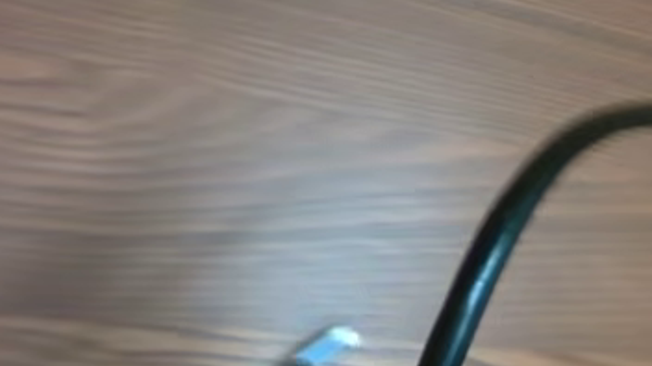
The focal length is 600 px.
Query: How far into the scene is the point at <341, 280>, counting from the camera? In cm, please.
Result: about 32.1 cm
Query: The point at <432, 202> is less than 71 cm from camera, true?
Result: yes
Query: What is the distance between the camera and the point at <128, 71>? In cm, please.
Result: about 32.3 cm
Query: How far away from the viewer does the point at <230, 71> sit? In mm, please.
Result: about 333 mm
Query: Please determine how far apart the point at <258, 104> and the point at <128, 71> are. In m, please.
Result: about 0.064 m
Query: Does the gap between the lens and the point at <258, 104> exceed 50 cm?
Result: no
